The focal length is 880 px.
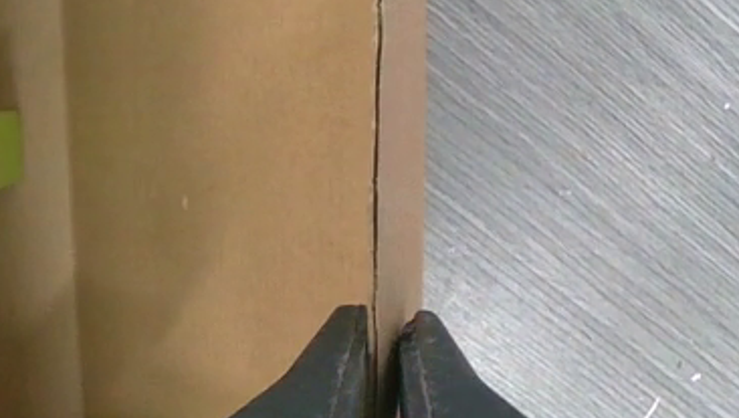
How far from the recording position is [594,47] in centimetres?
32.5

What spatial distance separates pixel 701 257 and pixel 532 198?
73 mm

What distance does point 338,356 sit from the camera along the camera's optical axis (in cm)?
11.7

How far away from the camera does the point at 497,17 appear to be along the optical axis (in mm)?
321

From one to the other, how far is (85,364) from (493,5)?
192 millimetres

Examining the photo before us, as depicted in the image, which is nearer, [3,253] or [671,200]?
[3,253]

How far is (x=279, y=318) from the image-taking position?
213 millimetres

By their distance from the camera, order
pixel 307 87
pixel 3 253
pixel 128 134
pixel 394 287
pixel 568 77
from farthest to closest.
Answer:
pixel 568 77 > pixel 3 253 > pixel 128 134 > pixel 307 87 > pixel 394 287

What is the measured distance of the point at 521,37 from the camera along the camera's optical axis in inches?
12.70

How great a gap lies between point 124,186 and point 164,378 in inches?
2.31

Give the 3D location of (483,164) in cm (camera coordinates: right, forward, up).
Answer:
(4.3, 32.7, 1.7)

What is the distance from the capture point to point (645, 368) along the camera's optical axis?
1.124ft

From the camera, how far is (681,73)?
0.329 metres

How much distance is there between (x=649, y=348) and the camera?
341 mm

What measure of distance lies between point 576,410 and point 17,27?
0.806 ft

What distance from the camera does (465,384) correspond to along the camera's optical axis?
10.4cm

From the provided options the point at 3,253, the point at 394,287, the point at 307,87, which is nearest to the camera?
the point at 394,287

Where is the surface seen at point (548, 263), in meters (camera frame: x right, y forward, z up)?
(0.069, 0.334, -0.021)

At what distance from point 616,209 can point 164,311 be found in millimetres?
176

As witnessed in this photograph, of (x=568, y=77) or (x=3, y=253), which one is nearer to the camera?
(x=3, y=253)

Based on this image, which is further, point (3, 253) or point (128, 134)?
point (3, 253)

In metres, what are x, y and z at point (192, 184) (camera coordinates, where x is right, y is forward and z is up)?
(-0.047, 0.236, 0.006)

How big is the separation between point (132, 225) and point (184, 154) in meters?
0.040
